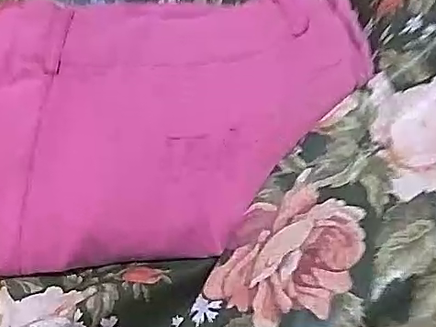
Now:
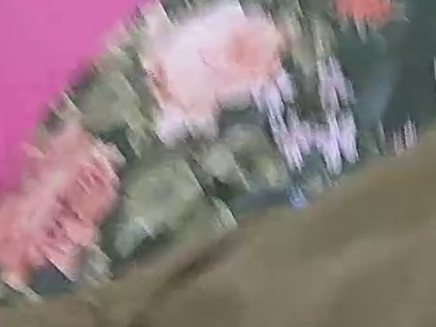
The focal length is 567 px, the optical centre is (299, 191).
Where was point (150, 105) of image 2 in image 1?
[382, 167]
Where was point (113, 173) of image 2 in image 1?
[358, 228]
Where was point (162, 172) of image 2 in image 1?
[408, 227]
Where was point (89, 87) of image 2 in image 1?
[321, 150]
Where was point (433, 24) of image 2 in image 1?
out of view
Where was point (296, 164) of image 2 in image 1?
out of view
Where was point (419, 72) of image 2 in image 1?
out of view
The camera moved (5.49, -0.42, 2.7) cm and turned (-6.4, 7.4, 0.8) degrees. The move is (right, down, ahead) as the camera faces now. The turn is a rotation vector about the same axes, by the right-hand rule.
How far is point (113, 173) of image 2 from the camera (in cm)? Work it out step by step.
In image 1: (358, 228)
Lens distortion: too large to triangulate
Depth: about 17.7 cm
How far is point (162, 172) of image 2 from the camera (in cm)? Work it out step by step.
In image 1: (408, 227)
Lens distortion: small
With the camera's turn undone = (408, 227) rotated by (6.4, -7.4, -0.8) degrees = (333, 162)
Parallax in x = 333 - 162 = 171 px
Pixels from centre = 333 - 299 = 34 px
Depth = (focal length * move right - pixels from centre * move ahead) / parallax = (567 * 5.49 - 34 * 2.7) / 171 = (3112.83 - 91.8) / 171 = 3021.03 / 171 = 17.7 cm
